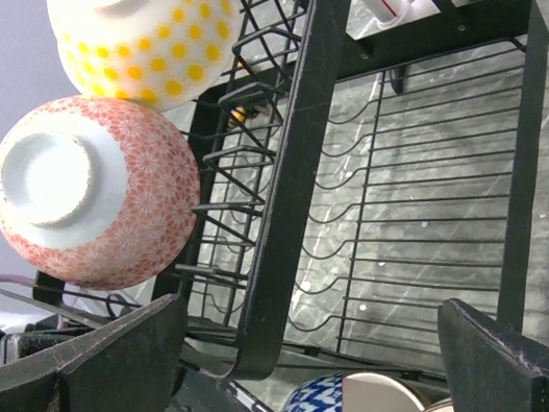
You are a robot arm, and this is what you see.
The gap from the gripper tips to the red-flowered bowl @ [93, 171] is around 14.4 cm.
